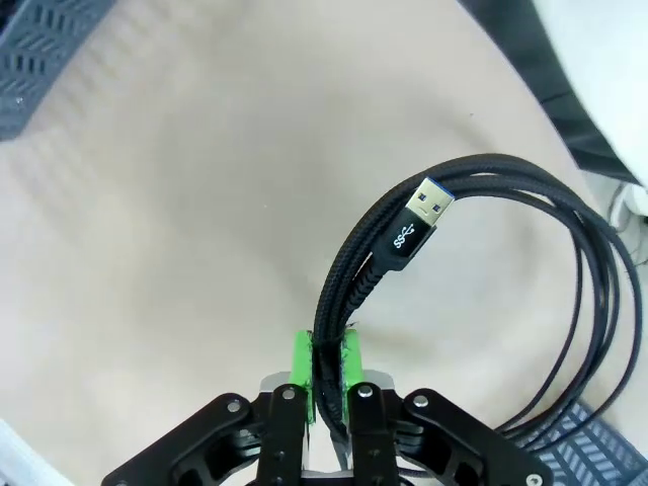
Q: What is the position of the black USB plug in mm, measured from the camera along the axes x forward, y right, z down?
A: (114, 28, -8)
